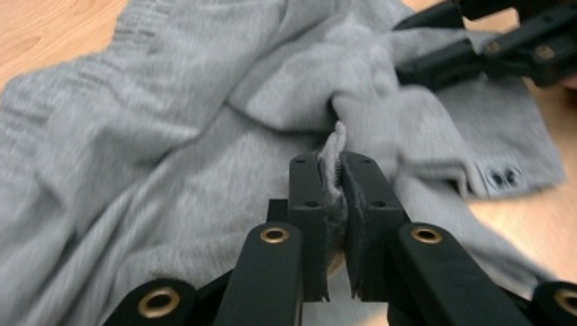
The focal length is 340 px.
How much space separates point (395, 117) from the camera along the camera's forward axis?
16.3cm

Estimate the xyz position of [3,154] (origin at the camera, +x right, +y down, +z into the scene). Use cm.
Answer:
(-13.2, -0.4, 16.1)

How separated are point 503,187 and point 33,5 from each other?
32.7cm

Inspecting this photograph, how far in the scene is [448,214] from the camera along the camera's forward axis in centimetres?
15.4

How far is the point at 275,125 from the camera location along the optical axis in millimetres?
172

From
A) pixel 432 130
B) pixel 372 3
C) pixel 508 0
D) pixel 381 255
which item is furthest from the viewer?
pixel 372 3

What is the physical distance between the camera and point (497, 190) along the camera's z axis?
17.1 cm

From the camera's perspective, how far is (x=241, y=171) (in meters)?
0.17

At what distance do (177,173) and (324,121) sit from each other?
0.08 m

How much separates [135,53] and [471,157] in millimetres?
190

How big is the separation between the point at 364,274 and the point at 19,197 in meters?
0.14

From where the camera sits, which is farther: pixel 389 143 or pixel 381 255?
pixel 389 143

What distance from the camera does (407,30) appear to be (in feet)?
0.66

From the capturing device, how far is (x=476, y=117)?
18.4 centimetres

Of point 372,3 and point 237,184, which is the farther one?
point 372,3

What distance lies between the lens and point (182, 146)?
0.550 ft

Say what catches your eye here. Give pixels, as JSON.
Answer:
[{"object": "ribbed band", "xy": [79, 73]}]

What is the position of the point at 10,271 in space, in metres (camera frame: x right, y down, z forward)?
(-0.091, 0.035, 0.113)
